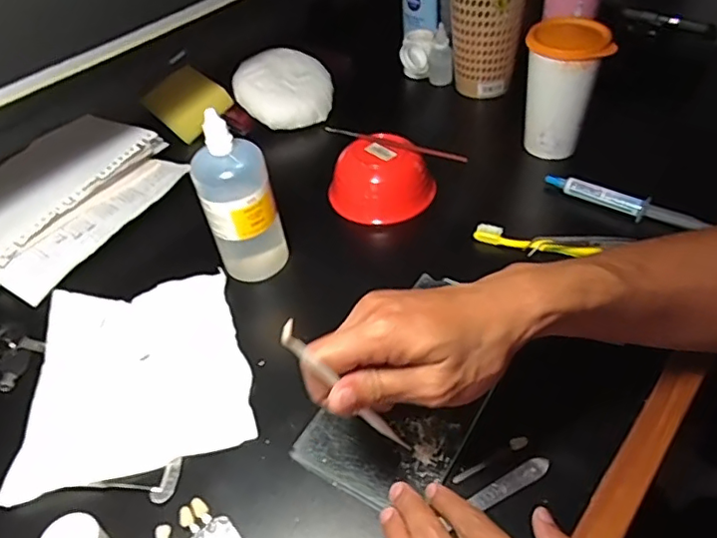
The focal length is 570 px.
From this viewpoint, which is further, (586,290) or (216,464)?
(216,464)

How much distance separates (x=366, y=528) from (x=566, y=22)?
0.50m

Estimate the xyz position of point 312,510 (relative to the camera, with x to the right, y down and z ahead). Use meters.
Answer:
(-0.030, 0.157, 0.370)

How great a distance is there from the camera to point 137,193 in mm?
604

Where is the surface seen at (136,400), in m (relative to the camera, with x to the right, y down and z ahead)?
(-0.172, 0.102, 0.442)

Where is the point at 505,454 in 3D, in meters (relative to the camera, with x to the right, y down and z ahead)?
(0.099, 0.126, 0.383)

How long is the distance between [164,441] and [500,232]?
1.091 ft

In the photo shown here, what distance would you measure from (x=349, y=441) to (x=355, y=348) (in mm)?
117

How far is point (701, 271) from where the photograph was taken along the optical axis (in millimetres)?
338

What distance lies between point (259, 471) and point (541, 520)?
0.19m

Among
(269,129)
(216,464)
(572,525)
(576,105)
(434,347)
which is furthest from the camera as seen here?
(269,129)

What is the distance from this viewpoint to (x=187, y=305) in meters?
0.49

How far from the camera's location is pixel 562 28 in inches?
22.28

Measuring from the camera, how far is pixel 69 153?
0.64m

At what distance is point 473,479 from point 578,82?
0.38 metres

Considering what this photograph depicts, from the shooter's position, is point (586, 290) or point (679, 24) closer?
point (586, 290)

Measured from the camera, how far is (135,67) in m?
0.72

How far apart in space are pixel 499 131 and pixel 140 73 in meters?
0.46

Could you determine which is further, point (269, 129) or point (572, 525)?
point (269, 129)

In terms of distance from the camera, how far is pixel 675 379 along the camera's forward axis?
39.8 cm

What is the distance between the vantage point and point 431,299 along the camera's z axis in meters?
0.32

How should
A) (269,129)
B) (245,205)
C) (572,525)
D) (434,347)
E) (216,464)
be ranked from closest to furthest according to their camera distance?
1. (434,347)
2. (572,525)
3. (216,464)
4. (245,205)
5. (269,129)

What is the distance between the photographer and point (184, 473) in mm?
398
